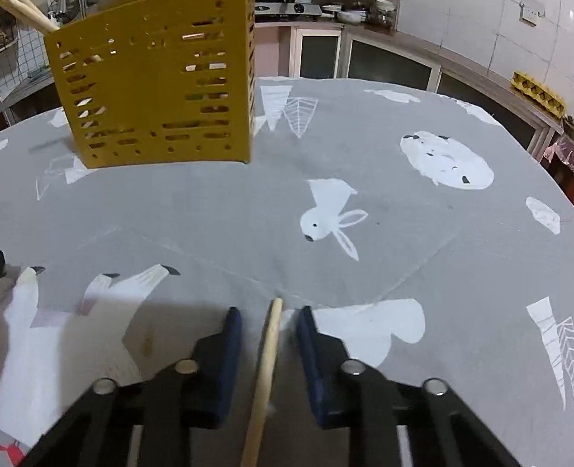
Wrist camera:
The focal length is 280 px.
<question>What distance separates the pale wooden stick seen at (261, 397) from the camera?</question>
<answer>About 9.8 centimetres</answer>
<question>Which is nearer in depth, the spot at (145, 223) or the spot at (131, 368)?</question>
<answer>The spot at (131, 368)</answer>
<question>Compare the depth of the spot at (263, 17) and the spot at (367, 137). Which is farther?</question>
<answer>The spot at (263, 17)</answer>
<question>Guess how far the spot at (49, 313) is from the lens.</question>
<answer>About 10.7 centimetres</answer>
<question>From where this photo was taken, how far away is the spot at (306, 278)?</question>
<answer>About 13.9 centimetres</answer>
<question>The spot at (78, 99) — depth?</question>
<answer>About 14.7 centimetres</answer>
